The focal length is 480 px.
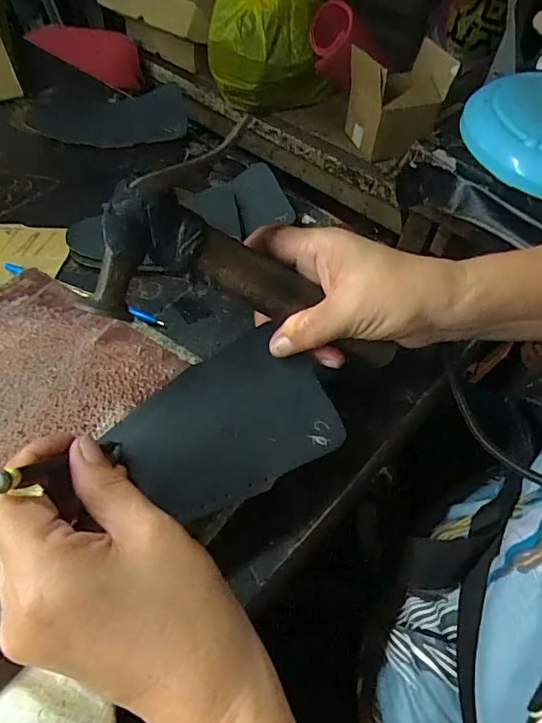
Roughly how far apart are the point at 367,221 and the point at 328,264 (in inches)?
31.84

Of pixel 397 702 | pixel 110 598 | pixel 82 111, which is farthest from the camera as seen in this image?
pixel 82 111

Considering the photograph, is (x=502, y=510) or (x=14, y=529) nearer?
(x=14, y=529)

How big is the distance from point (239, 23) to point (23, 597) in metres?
1.098

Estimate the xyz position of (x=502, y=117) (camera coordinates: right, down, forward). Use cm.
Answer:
(30.7, -32.4, 63.4)

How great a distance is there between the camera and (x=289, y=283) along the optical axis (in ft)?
0.884

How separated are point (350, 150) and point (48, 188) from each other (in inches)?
27.31

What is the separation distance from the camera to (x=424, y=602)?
32.2 centimetres

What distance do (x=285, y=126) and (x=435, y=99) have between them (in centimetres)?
32.9

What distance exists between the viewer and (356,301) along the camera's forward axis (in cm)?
25.8

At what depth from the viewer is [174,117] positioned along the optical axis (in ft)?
1.746

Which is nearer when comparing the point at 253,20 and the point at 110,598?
the point at 110,598

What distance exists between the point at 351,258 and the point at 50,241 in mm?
288

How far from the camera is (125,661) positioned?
0.162 m

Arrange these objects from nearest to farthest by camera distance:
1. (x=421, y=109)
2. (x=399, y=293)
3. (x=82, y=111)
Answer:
1. (x=399, y=293)
2. (x=82, y=111)
3. (x=421, y=109)

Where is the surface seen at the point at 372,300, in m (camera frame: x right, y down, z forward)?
(0.054, -0.033, 0.256)

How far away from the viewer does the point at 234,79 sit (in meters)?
1.021

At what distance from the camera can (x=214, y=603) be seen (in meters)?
0.177

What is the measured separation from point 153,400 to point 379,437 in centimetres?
14.9

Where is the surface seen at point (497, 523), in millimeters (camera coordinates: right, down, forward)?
(142, 102, 301)

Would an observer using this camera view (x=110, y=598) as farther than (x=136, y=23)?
No

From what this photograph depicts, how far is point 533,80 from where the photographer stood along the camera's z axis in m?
0.693

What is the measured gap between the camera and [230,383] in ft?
0.900
